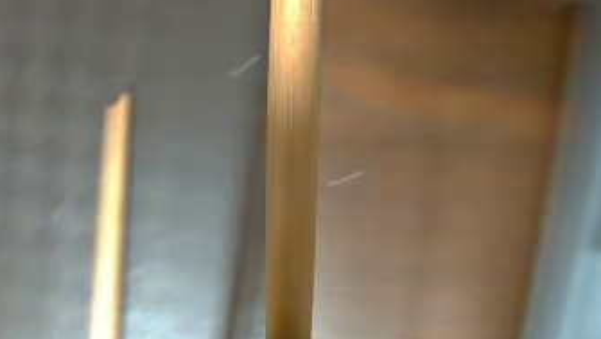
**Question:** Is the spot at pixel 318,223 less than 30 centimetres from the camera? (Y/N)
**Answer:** Y

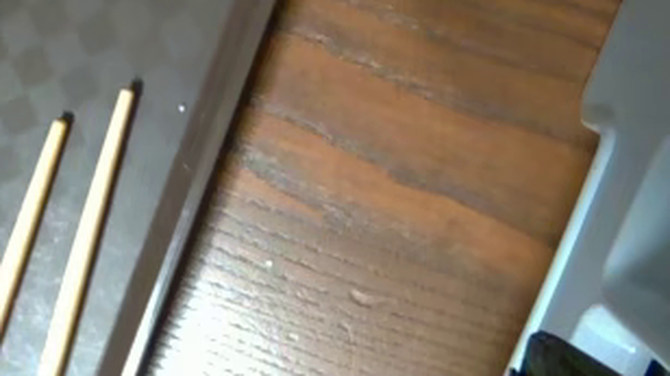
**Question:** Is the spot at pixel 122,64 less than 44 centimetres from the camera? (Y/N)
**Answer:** Y

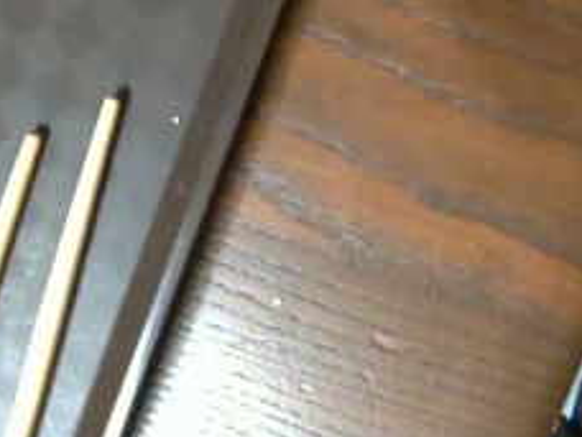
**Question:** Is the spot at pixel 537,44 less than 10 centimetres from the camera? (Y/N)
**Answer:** N

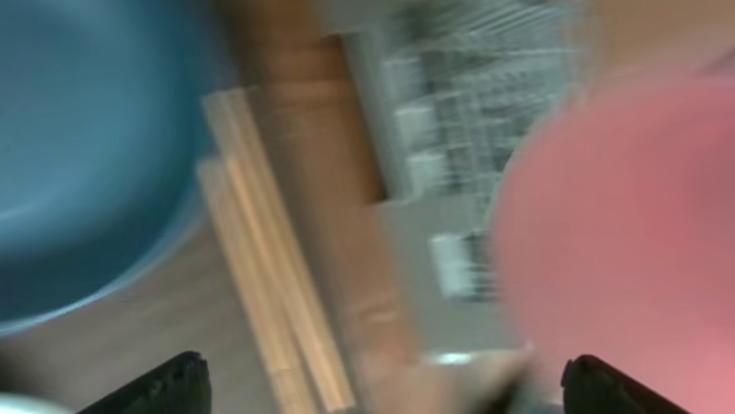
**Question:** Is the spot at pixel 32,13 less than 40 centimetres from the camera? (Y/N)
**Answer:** Y

